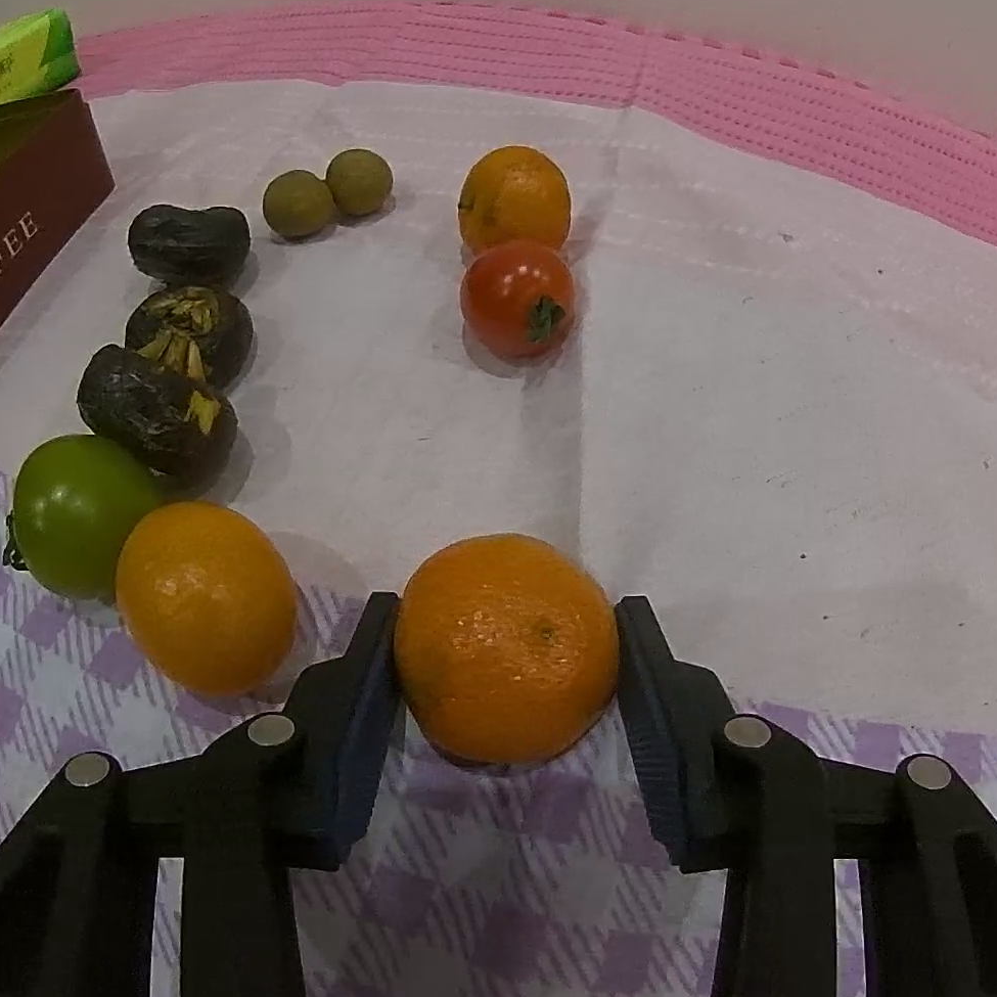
Would the red tomato go between two walls 1.2 cm apart? Return a boolean.
Answer: false
The large orange at pixel [505, 634] or the red tomato, which one's closer?
Answer: the large orange
check: width of the large orange at pixel [505, 634] < 2 cm? Return a boolean.
Answer: false
How far does the camera sit from the green fruit at pixel [80, 491]?
Answer: 10.6 cm
I want to know how far the red tomato at pixel [516, 298] is from the green fruit at pixel [80, 491].
Answer: 11.0 cm
